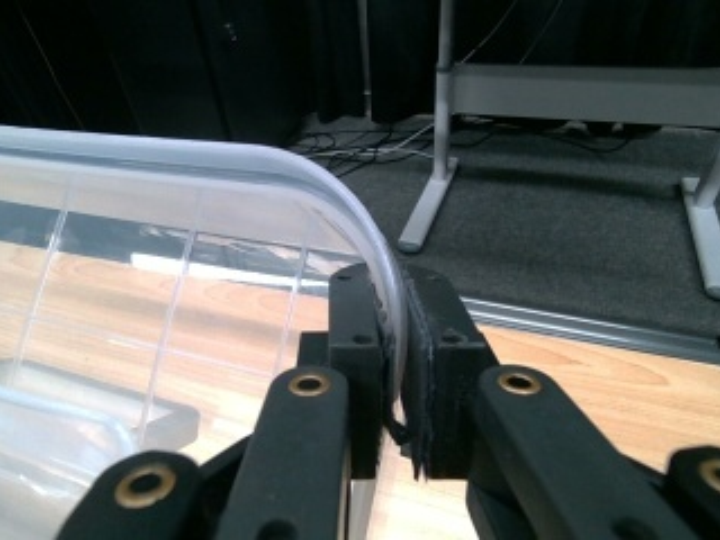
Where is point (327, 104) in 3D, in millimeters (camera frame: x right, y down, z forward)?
(-136, -681, 2010)

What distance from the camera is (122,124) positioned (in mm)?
1379

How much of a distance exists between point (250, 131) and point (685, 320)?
134.8 cm

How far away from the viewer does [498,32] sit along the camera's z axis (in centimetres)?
156.4

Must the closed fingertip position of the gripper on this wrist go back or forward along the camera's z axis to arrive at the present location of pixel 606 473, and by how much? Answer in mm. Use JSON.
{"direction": "back", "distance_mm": 56}

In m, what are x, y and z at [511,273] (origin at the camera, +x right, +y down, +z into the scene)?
(0.412, 0.009, 1.345)

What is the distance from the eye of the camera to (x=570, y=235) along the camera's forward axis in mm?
1436

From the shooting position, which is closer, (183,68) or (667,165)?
(183,68)

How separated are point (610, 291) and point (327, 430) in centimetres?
137.2

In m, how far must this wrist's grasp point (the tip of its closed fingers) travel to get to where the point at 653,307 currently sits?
1.328

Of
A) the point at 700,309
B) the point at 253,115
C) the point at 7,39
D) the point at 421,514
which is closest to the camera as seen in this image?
the point at 421,514

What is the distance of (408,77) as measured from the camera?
6.071ft

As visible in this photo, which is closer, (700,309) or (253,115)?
(700,309)

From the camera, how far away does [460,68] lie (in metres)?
1.411

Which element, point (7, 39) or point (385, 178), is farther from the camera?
point (385, 178)

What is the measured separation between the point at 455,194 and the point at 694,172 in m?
0.768

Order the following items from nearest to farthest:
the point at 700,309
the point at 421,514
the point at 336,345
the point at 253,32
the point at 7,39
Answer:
1. the point at 336,345
2. the point at 421,514
3. the point at 7,39
4. the point at 700,309
5. the point at 253,32

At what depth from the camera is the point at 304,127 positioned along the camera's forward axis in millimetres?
2029

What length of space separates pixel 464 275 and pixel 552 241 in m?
0.293

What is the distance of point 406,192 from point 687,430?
1.404 metres

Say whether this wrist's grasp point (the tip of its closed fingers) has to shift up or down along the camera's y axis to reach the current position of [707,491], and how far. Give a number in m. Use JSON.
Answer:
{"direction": "down", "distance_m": 0.018}

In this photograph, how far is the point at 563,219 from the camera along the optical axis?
4.882 ft

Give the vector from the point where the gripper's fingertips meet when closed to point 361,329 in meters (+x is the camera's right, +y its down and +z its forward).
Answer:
(-0.005, 0.004, -0.026)

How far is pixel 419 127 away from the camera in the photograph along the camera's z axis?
6.281 ft

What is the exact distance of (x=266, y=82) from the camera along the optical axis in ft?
5.425

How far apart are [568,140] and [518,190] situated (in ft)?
1.235

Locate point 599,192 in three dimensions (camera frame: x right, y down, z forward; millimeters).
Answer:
(759, -246, 1569)
